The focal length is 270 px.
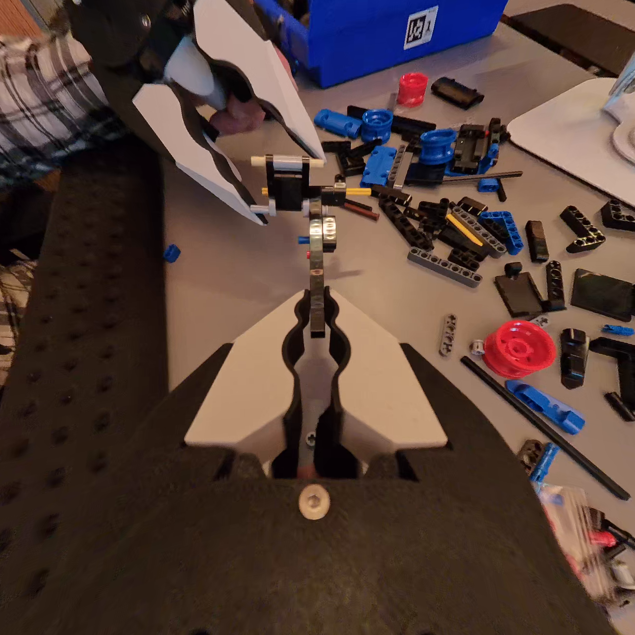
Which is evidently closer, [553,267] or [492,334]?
[492,334]

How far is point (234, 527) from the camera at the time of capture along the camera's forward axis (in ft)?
0.15

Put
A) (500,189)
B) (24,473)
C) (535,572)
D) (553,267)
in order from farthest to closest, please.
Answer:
(500,189) > (553,267) > (24,473) > (535,572)

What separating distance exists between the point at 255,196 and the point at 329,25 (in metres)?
0.21

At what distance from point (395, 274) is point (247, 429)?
171 millimetres

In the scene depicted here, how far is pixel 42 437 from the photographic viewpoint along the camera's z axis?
15.1 cm

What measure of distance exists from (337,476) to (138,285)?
19.0cm

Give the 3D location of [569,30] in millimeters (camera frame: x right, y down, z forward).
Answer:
(340, -387, 359)

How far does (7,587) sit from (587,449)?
292 mm

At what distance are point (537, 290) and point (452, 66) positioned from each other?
0.34 m

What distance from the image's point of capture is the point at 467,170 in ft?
0.80

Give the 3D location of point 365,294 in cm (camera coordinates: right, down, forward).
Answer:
(3.6, -1.7, 20.0)

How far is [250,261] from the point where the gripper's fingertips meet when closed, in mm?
97

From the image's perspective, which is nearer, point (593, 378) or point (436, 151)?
point (593, 378)

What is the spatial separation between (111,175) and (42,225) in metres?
0.24

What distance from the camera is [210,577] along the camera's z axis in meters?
0.04

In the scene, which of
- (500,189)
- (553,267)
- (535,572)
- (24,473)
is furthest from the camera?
(500,189)

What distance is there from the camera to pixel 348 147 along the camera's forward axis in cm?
27.2

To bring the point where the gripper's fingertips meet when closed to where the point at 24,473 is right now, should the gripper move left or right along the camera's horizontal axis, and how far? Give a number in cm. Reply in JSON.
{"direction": "left", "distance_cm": 15.7}

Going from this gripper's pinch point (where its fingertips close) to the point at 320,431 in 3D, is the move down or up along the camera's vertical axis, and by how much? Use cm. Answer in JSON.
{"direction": "down", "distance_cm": 8.3}

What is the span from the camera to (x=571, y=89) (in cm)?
28.9

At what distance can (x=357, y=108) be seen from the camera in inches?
11.88

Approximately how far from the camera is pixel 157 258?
0.728 ft

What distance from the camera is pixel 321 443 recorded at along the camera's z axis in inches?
6.15

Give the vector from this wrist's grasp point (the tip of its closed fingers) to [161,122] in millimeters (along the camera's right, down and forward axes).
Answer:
(-95, -103, 9)

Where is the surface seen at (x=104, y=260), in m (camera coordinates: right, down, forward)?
(-0.167, -0.045, 0.209)

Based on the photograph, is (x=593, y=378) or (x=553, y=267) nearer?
(x=593, y=378)
